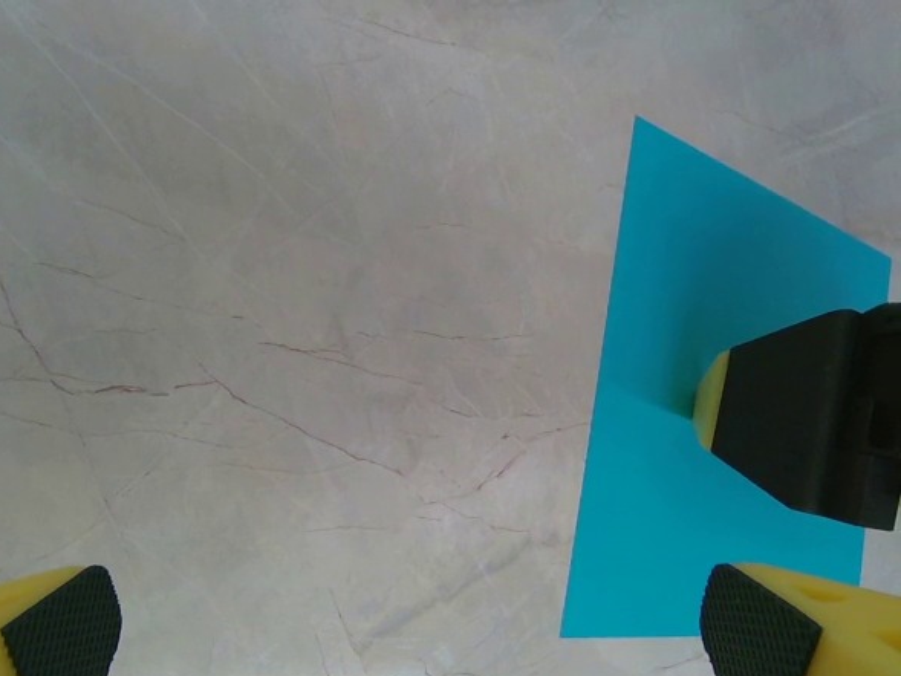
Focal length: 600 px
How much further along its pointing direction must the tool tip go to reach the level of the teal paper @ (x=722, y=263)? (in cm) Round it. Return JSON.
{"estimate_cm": 17}
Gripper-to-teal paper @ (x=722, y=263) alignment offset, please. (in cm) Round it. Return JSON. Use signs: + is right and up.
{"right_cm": 13, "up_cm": 0}
